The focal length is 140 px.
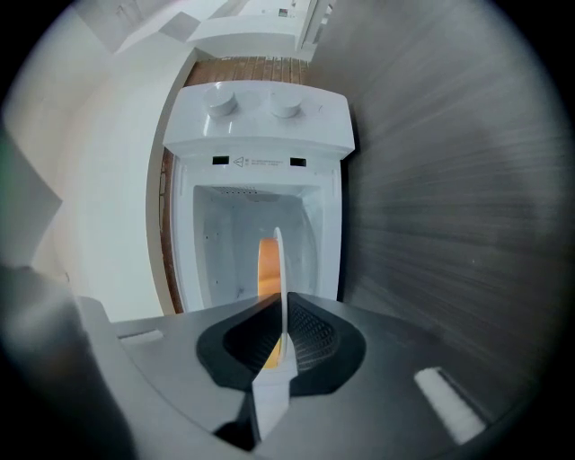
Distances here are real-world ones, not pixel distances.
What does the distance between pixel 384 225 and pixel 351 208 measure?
66 millimetres

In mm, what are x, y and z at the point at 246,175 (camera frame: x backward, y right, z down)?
(-162, -52, -67)

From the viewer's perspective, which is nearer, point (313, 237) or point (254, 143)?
point (254, 143)

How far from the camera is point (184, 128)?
113mm

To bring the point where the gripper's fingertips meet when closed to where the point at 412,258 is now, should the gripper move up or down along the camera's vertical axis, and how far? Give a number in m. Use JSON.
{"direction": "up", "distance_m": 0.025}

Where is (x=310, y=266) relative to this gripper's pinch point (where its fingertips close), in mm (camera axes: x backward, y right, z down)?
(-128, 48, 16)

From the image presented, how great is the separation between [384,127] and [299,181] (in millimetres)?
123

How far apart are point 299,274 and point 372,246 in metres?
0.18

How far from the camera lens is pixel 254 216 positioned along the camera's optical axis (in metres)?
0.37

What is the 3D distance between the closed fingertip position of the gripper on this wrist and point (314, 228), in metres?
0.13

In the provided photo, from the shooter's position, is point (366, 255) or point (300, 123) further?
point (366, 255)

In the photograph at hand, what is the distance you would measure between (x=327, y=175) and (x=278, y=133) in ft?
0.29

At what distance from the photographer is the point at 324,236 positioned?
18.9 cm

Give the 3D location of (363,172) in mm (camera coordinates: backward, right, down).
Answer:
(-161, 102, -74)

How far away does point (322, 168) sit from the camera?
0.18 metres

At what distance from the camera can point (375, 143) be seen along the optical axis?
13.1 centimetres

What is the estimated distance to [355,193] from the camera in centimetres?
18.2

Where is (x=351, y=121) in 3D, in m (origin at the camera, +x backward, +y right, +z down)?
(-0.164, 0.098, -0.162)

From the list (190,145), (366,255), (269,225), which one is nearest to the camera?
(190,145)

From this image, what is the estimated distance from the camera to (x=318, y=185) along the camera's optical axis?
179 mm

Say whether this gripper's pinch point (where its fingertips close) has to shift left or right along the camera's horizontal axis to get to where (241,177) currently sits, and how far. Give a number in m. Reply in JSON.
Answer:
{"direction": "left", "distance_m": 0.052}

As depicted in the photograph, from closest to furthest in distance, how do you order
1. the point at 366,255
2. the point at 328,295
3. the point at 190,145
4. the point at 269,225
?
the point at 190,145 < the point at 366,255 < the point at 328,295 < the point at 269,225

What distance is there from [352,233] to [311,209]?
77 millimetres

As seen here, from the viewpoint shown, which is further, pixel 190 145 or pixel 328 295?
pixel 328 295

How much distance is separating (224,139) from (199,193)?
0.08 meters

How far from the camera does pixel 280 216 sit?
1.221 feet

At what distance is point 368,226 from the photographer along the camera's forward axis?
0.16 metres
